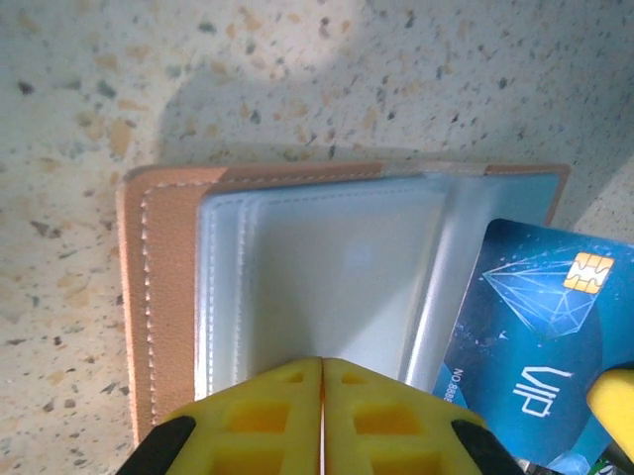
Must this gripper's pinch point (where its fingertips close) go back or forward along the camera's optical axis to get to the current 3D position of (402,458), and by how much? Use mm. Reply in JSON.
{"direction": "back", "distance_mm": 36}

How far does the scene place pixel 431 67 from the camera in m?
0.10

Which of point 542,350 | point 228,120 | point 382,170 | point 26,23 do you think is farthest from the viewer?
point 542,350

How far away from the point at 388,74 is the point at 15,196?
0.253ft

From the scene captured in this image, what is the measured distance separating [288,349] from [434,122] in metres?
0.07

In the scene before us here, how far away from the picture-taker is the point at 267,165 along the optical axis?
0.242 feet

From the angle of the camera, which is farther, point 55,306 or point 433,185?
point 433,185

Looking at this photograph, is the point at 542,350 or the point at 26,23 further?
the point at 542,350

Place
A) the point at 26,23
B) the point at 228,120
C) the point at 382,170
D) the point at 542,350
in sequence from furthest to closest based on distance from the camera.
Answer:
the point at 542,350, the point at 382,170, the point at 228,120, the point at 26,23

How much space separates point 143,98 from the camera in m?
0.06

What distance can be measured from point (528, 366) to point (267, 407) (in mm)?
90

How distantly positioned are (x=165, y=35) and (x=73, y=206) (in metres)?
0.03

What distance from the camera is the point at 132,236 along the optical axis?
2.47 inches

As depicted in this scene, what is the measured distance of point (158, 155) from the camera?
0.219ft

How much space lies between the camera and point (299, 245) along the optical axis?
0.08 metres

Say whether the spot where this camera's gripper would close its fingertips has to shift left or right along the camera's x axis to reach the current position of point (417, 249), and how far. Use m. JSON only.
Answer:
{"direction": "right", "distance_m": 0.025}

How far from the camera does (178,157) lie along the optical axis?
0.07 metres

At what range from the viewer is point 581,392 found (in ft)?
0.38

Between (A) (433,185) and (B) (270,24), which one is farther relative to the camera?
(A) (433,185)

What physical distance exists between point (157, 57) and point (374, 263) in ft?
0.20

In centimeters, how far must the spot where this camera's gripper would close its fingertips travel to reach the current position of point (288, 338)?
1.5

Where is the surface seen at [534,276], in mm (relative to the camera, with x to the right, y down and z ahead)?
(64, 12, 113)

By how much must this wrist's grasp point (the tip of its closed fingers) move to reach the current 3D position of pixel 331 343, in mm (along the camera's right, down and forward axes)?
(2, -8, 3)

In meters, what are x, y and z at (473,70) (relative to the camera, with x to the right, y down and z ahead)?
(0.044, -0.046, 0.107)

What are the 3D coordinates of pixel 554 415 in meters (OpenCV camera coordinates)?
(0.074, 0.056, 0.119)

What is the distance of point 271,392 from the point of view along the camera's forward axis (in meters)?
0.07

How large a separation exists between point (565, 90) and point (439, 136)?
0.231ft
